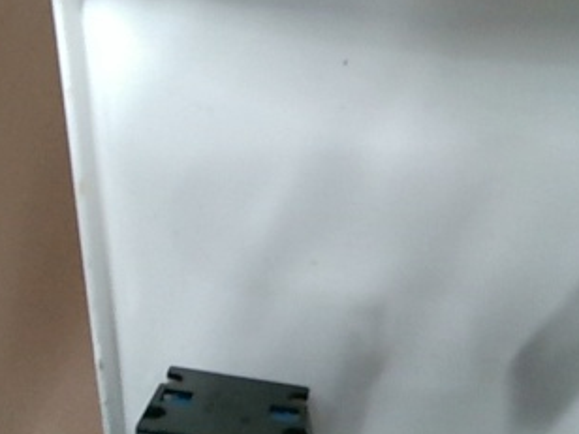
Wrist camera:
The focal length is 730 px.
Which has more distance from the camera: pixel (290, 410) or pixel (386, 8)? pixel (290, 410)
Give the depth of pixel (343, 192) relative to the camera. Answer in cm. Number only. 16.6
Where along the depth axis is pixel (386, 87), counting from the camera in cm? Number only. 15.6
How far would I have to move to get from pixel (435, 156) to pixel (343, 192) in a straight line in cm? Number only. 2.2
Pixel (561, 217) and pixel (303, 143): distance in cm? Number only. 6.0
